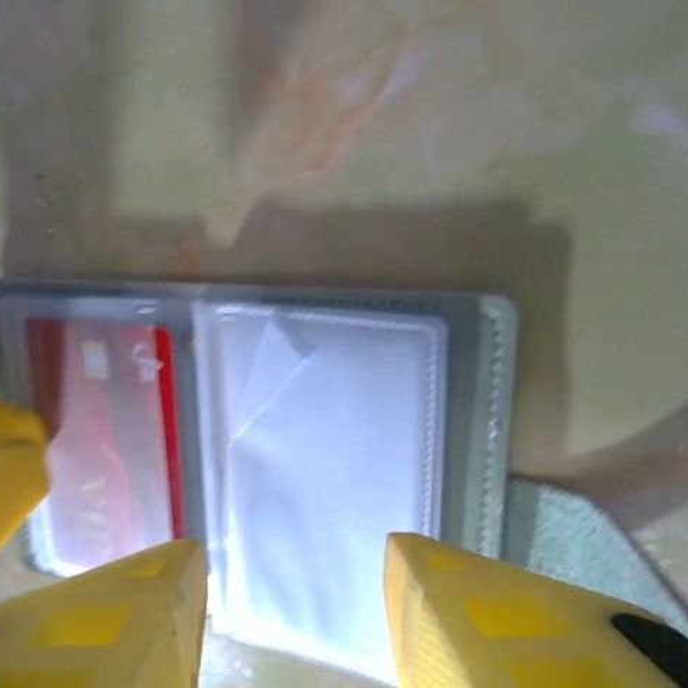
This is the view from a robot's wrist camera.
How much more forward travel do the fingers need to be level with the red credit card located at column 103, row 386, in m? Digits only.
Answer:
0.070
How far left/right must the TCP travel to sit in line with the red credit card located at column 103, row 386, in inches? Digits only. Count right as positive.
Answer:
-2.1
